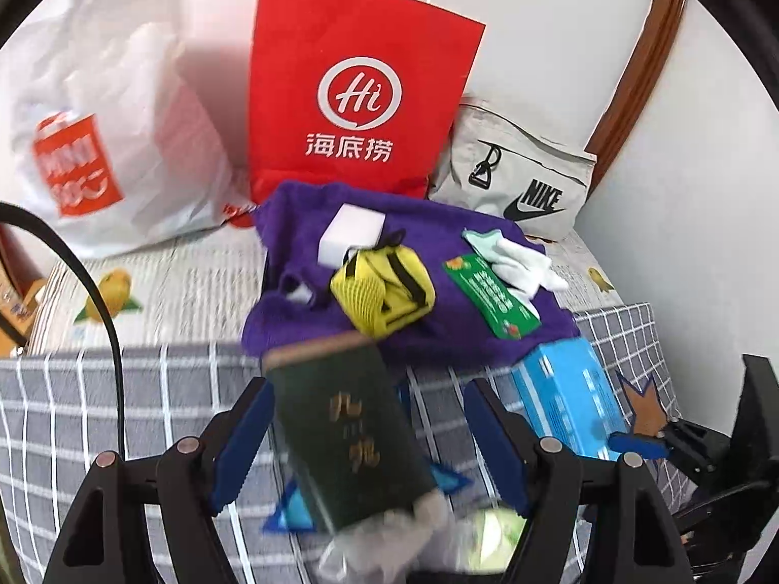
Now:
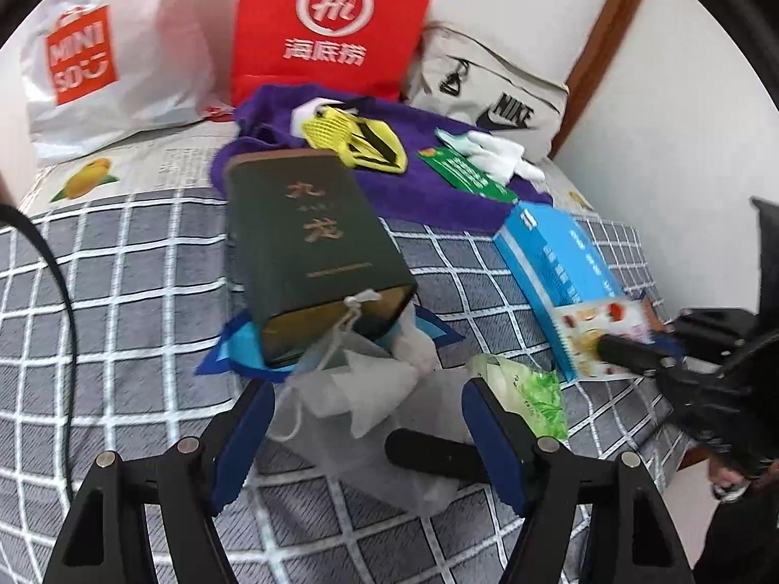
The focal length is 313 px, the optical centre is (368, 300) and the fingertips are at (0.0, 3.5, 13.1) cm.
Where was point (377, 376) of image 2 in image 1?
[403, 545]
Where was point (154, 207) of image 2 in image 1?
[190, 370]
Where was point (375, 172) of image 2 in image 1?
[405, 328]
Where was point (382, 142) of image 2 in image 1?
[412, 278]
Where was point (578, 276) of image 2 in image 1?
[581, 424]
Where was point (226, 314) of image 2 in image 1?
[279, 485]
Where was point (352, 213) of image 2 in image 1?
[387, 426]
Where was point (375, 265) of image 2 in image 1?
[406, 483]
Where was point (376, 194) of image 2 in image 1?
[406, 355]
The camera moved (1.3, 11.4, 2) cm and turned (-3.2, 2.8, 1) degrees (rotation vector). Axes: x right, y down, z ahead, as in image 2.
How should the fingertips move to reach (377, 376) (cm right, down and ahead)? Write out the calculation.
In image 1: (403, 545)
Lens distortion: too large to triangulate
Estimated depth ≈ 14.7 cm
Right of the camera = (x - centre x) * depth / focal length = (377 - 368) * 14.7 / 313 = 0.4 cm
Down from the camera = (y - centre y) * depth / focal length = (376 - 300) * 14.7 / 313 = 3.6 cm
Offset = (right, down, depth) - fingertips = (0.4, 3.6, 14.7) - (0.0, 3.5, 13.1) = (0.4, 0.1, 1.6) cm
If I closed now, would that point be between the fingertips? no
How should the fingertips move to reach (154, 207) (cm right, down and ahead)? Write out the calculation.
In image 1: (190, 370)
Lens distortion: too large to triangulate
Estimated depth ≈ 18.6 cm
Right of the camera ≈ -16.1 cm
Down from the camera ≈ -7.0 cm
Offset = (right, down, depth) - fingertips = (-16.1, -7.0, 18.6) - (0.0, 3.5, 13.1) = (-16.1, -10.5, 5.5) cm
If I closed now, would that point be between the fingertips? no
